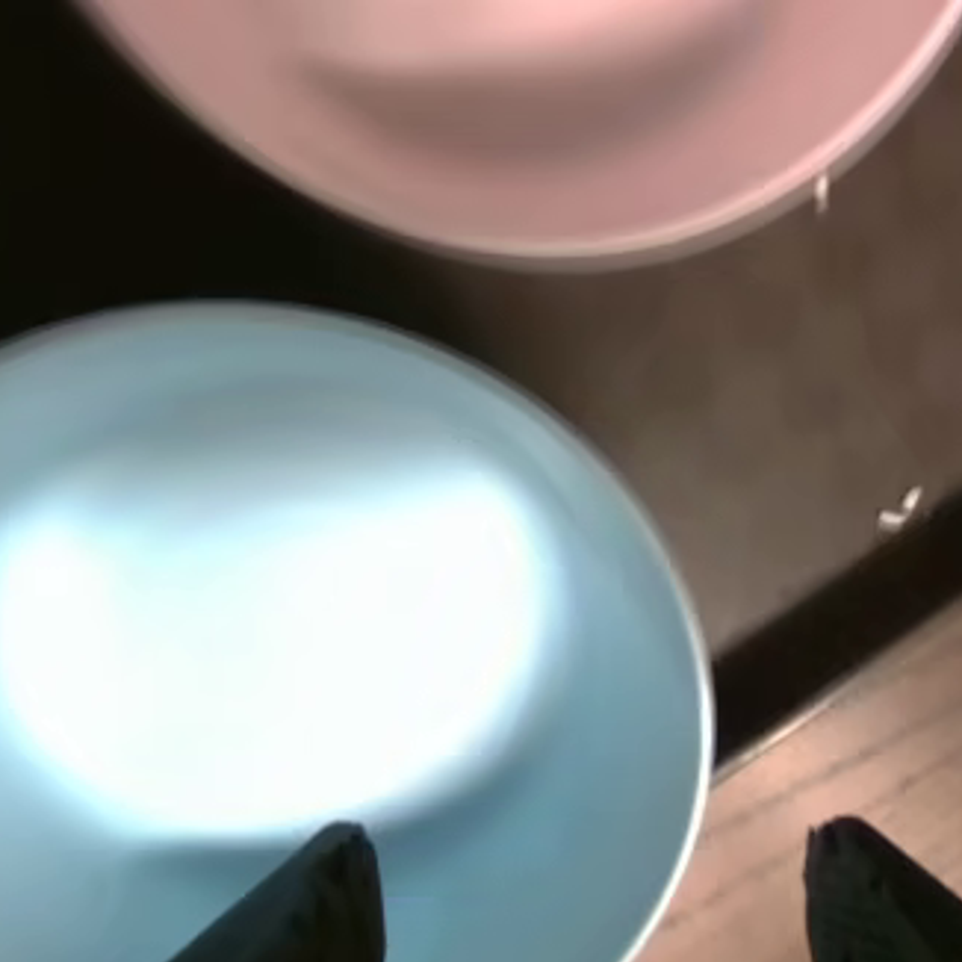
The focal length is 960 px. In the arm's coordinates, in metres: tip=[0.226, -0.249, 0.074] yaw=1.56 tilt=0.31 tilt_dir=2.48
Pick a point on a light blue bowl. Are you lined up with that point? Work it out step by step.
Light blue bowl: pixel (216, 588)
Spot straight below the gripper: (502, 659)
Gap right in the image ≈ -0.043 m
Gap up in the image ≈ 0.014 m
Image right, in the arm's axes = (cos(yaw), sin(yaw)) = (cos(1.56), sin(1.56)) = (0.011, 1.000)
Image up, in the arm's axes = (-sin(yaw), cos(yaw)) = (-1.000, 0.011)
Move = gap right · image right + gap up · image up = -0.043 · (0.011, 1.000) + 0.014 · (-1.000, 0.011) = (-0.014, -0.043) m
New position = tip + move = (0.226, -0.249) + (-0.014, -0.043) = (0.212, -0.292) m
Distance to move = √((-0.014)² + (-0.043)²) = 0.045 m
Lined up (within 0.02 m)? 0.045 ≥ 0.02, so no
